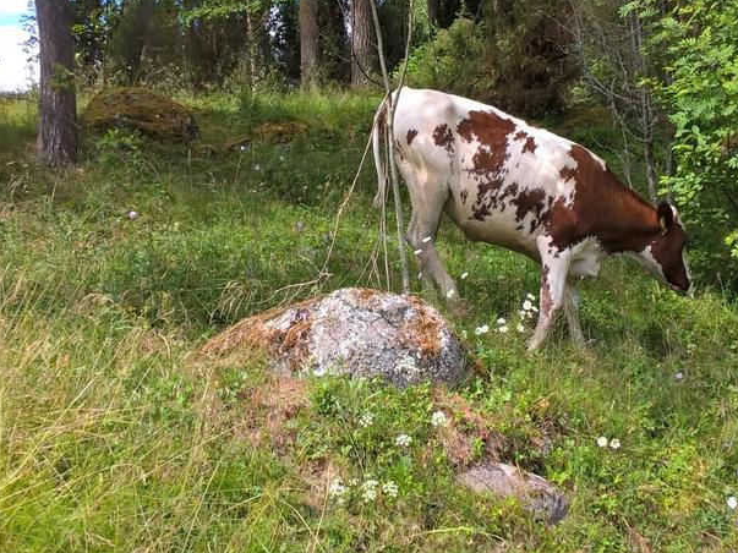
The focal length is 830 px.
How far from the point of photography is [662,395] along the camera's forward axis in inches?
202

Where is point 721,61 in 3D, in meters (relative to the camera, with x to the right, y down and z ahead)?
(2.57, -1.56, 5.91)

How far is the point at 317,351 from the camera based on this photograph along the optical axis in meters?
4.60

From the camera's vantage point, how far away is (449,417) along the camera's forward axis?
167 inches

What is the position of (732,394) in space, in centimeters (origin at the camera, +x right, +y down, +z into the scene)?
(235, 76, 535)

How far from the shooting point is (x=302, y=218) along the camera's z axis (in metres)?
8.74

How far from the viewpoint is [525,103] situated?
13977mm

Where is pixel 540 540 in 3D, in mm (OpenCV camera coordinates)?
(752, 1153, 3684)

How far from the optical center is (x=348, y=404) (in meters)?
4.14

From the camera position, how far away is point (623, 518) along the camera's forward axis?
3890 mm

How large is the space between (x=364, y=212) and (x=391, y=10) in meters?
11.2

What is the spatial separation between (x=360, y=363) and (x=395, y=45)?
15.9 metres

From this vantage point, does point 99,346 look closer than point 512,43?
Yes

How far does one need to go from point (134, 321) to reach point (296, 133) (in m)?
8.17

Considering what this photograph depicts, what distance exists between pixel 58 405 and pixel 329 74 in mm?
16093

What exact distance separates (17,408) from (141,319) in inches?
50.9

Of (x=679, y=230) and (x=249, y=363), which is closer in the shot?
(x=249, y=363)

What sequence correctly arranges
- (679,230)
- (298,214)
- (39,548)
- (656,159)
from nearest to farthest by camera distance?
(39,548) → (679,230) → (298,214) → (656,159)

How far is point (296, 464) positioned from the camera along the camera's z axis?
12.5 ft

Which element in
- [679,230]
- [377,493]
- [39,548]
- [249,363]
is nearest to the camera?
[39,548]

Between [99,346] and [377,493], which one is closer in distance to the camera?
[377,493]

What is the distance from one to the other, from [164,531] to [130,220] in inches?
213

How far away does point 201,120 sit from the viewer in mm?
13311
